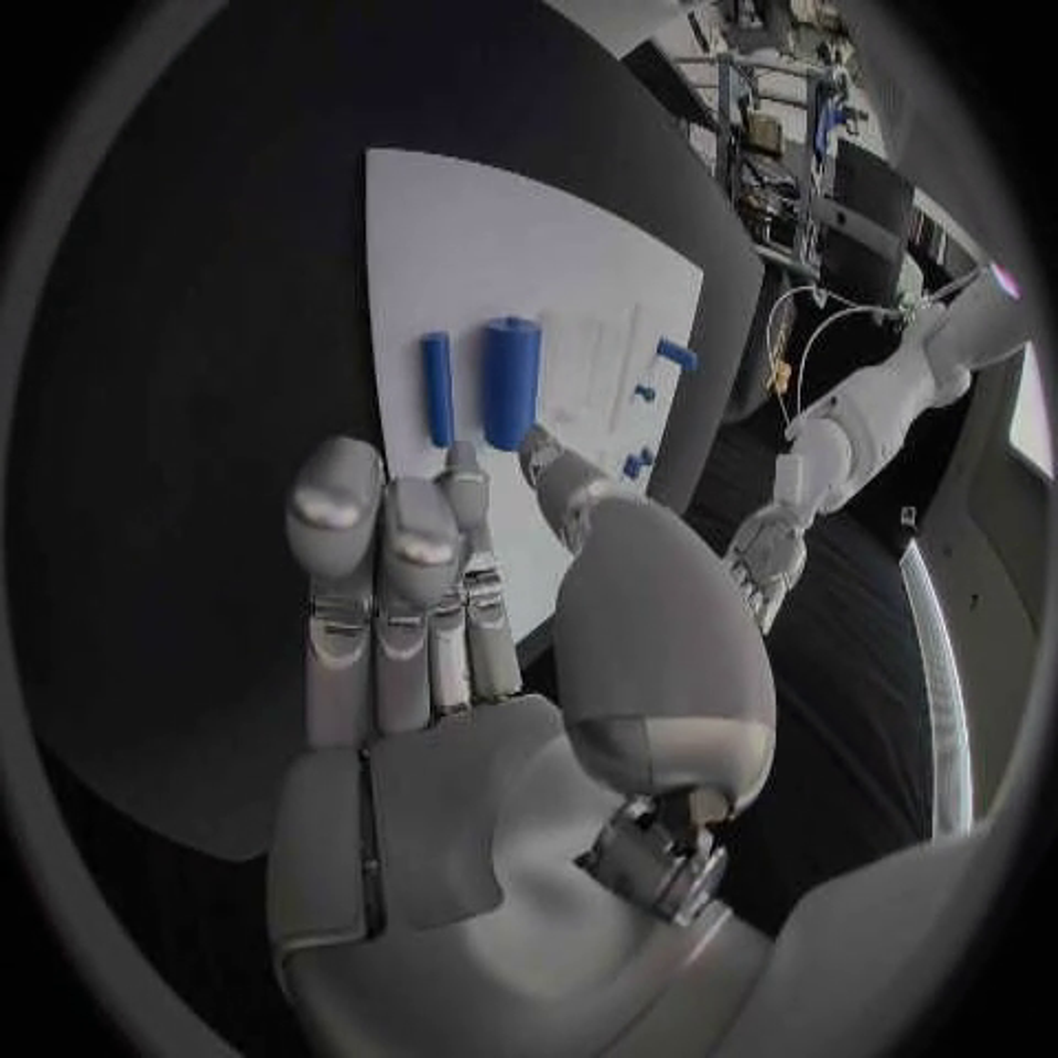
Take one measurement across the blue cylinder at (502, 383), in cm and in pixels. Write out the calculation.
Real size: about 3.1 cm
Endpoints: (484, 382), (537, 386)
Size in pixels = sqrt((537 - 484)^2 + (386 - 382)^2) = 53 px
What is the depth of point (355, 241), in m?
0.099
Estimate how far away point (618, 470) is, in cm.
33.9
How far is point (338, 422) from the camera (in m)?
0.137
